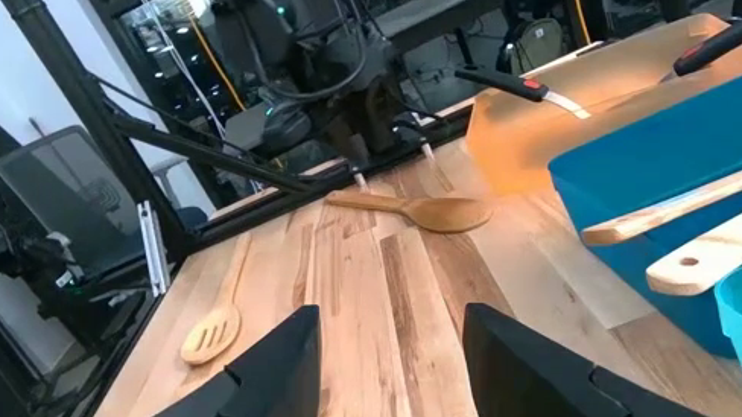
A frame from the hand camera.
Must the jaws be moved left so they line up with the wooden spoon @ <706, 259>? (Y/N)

N.

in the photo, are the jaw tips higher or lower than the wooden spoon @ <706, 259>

Lower.

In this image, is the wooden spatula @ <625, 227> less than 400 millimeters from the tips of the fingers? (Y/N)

Y.

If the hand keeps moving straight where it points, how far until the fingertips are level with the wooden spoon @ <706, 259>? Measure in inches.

4.0

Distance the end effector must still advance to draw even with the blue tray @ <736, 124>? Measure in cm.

29.2

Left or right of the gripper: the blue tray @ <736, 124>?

right

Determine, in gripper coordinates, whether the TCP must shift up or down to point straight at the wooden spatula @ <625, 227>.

down

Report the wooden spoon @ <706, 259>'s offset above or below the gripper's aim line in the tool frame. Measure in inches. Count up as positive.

-1.1

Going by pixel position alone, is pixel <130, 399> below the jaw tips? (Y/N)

Y.

